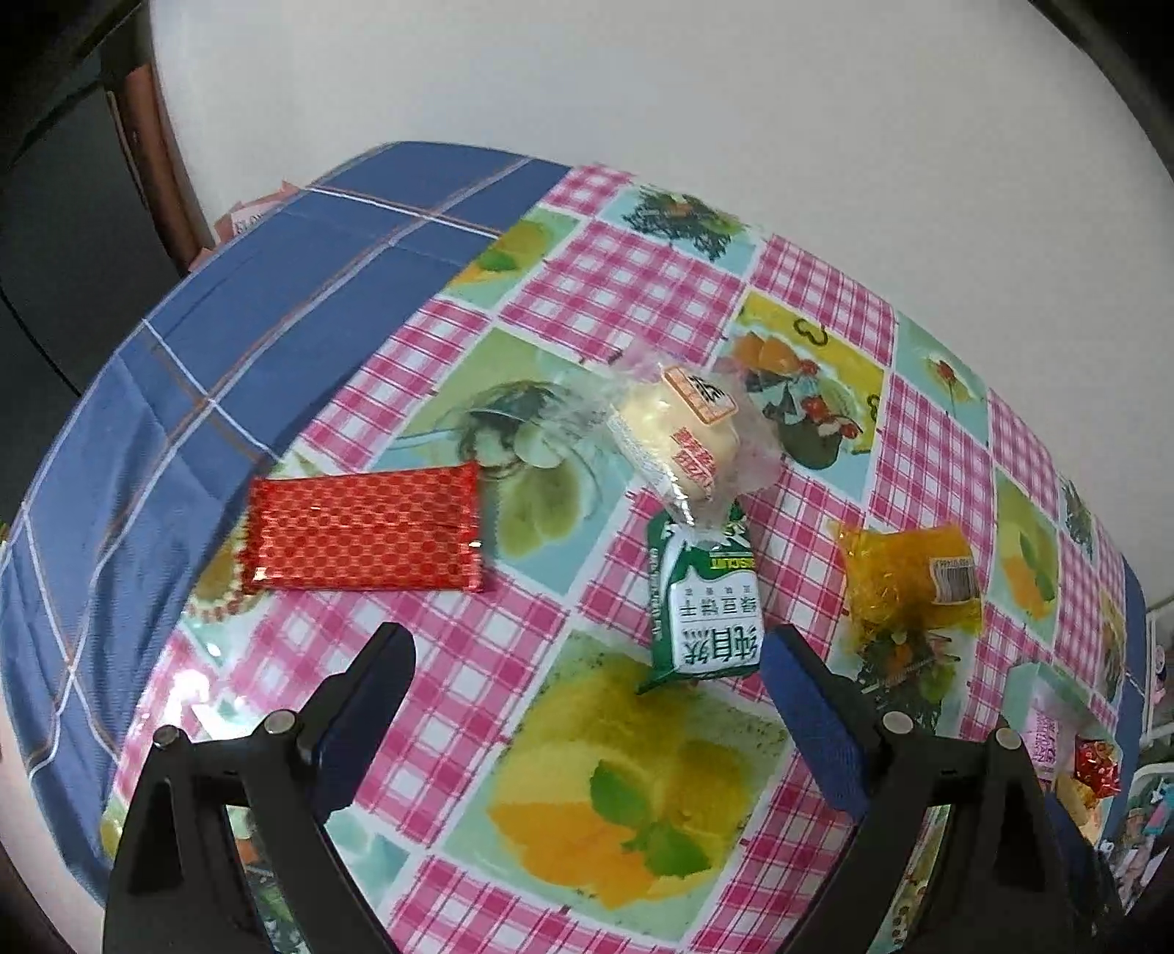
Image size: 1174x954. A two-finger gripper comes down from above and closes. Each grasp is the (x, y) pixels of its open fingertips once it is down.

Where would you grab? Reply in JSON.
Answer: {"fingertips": [[333, 630], [373, 449]]}

